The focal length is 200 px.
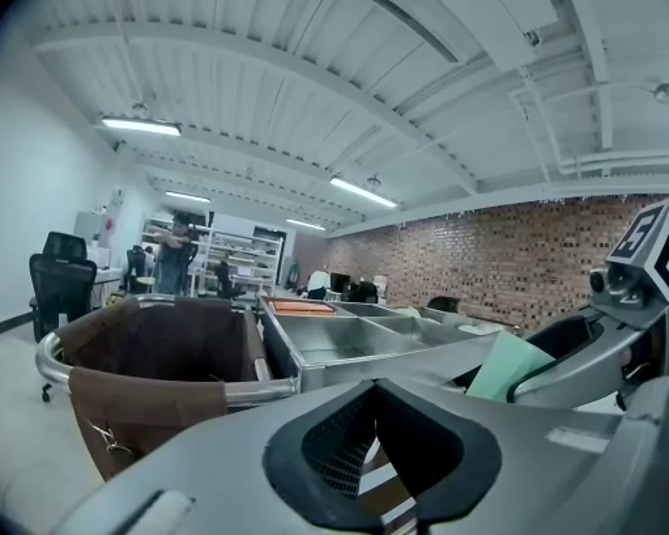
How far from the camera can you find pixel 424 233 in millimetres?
3121

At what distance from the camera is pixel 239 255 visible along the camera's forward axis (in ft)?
14.629

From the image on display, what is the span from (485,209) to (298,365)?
10.201ft

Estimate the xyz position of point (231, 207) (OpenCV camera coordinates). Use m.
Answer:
(-2.458, -1.423, 4.447)

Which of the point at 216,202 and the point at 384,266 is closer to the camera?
the point at 384,266

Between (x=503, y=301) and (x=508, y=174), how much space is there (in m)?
1.717

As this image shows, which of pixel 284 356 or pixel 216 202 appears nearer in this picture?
pixel 284 356

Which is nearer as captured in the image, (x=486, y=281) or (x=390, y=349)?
(x=390, y=349)

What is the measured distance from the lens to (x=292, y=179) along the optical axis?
3.658 m

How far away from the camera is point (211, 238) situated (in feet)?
14.020

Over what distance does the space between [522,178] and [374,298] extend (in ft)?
8.757

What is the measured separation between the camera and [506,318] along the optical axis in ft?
5.792

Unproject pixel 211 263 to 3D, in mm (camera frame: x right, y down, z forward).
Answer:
(-2872, -102, 4311)

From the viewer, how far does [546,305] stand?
4.502 ft

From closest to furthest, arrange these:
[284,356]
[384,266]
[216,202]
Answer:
[284,356] → [384,266] → [216,202]

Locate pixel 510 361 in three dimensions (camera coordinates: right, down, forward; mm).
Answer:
(121, 67, 97)

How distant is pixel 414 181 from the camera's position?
2.821 meters

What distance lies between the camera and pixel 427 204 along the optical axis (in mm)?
3144

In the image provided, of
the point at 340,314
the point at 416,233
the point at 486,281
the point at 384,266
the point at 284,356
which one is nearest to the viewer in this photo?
the point at 284,356

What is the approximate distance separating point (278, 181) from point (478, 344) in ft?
13.776

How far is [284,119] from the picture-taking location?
2.073 metres

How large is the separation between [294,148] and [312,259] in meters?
2.739

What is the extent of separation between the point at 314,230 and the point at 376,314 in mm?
4400
